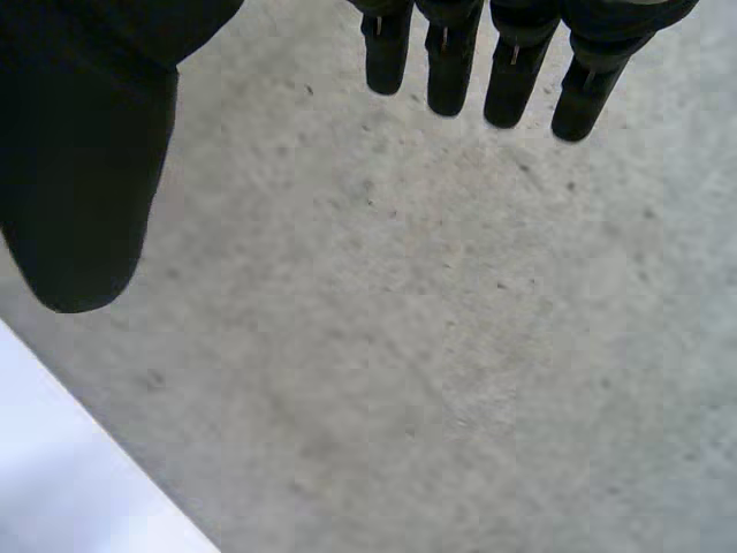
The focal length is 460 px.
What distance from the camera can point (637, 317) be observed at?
56.4 centimetres

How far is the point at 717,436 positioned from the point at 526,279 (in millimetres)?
322

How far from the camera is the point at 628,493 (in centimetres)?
55.9

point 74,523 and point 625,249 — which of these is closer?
point 74,523

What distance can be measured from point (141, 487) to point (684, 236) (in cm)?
70.6

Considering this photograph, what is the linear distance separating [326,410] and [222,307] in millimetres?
168

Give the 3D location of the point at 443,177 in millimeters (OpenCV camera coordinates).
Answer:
(95, -113, 543)

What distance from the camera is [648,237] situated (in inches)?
22.35

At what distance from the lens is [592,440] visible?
55.6cm

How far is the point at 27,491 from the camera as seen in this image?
35.5 centimetres

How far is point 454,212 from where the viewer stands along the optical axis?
54.3 cm

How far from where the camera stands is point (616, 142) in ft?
1.86

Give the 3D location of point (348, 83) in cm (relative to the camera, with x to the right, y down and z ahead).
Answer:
(-1.9, -22.3, 53.4)

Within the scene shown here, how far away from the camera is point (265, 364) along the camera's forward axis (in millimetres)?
520

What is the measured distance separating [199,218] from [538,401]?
1.496 feet

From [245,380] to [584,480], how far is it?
42.9cm

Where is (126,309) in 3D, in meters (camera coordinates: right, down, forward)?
(-0.267, 0.041, 0.506)

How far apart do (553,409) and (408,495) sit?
0.670 feet

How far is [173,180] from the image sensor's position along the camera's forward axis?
1.683 ft

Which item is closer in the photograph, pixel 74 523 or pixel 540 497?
pixel 74 523

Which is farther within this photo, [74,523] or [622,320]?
[622,320]
